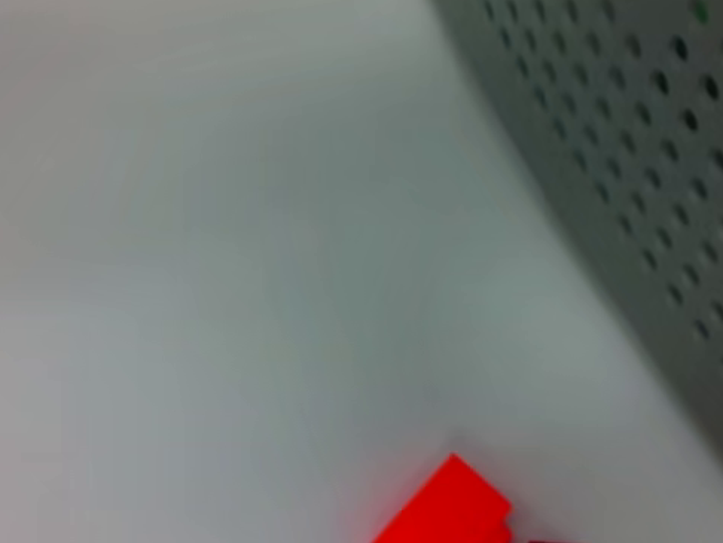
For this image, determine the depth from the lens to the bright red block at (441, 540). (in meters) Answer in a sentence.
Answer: From the viewpoint of this photo, the bright red block at (441, 540) is 0.217 metres away.
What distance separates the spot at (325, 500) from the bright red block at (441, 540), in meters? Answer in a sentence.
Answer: The distance separating the spot at (325, 500) and the bright red block at (441, 540) is roughly 0.032 metres.
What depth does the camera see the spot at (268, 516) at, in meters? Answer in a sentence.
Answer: The range from the camera to the spot at (268, 516) is 0.228 metres.
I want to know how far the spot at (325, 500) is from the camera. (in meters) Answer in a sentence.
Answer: The spot at (325, 500) sits 0.230 metres from the camera.
